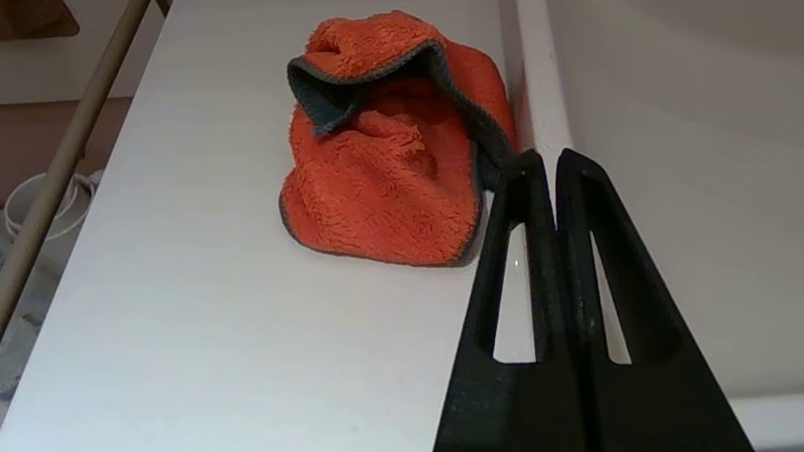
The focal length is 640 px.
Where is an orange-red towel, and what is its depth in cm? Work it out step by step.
Pixel: (403, 124)
Opposite edges: (392, 261), (407, 13)
Span in pixels = sqrt((407 - 392)^2 + (261 - 13)^2) = 248 px
Actual span: about 11.1 cm
Distance = focal length * actual span / span in pixels = 640 * 11.1 / 248 = 28.6 cm
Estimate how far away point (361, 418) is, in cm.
24.9
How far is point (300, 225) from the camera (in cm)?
28.9
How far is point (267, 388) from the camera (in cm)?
25.6
